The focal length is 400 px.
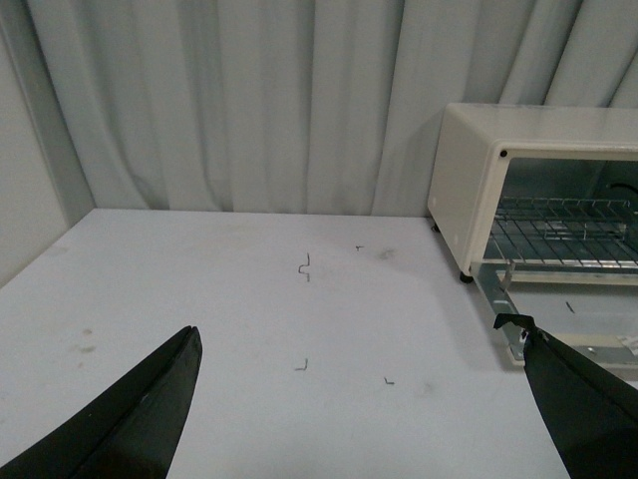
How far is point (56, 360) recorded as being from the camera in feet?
1.407

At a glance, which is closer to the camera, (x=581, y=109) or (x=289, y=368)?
(x=289, y=368)

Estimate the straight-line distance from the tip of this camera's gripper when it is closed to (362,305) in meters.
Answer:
0.419

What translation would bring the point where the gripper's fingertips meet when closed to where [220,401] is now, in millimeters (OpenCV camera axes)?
(-105, 132, 287)

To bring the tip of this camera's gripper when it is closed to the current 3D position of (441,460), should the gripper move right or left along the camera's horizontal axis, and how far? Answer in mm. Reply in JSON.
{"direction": "right", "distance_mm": 96}

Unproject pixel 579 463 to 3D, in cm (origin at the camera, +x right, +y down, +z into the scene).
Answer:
(5.4, 4.5, 8.2)

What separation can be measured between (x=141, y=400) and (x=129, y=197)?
68.5cm

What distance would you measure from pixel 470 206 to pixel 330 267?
209 mm

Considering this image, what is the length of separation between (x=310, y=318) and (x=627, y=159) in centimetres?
40.4

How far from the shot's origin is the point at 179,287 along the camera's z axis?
21.25 inches

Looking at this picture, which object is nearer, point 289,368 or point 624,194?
point 289,368

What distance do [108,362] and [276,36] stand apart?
46.4 centimetres

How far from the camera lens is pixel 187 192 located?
67.4 cm

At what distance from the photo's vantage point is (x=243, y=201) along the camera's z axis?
69.0cm

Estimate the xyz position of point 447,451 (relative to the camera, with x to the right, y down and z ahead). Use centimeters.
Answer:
(11.3, 18.1, 34.6)

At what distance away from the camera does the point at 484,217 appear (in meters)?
0.473

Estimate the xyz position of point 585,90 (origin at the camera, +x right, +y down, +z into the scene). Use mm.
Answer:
(384, -223, 566)

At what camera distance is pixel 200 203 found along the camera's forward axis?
2.252 feet

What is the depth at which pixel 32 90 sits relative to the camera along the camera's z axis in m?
0.550

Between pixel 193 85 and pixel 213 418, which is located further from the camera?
pixel 193 85

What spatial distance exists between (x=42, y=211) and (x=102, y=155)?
12.4cm

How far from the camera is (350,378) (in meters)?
0.413

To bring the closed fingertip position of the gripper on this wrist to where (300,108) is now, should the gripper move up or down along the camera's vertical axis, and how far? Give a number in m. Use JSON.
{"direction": "up", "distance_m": 0.228}

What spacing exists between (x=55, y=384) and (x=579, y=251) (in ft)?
2.164

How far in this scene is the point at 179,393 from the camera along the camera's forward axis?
0.088 metres
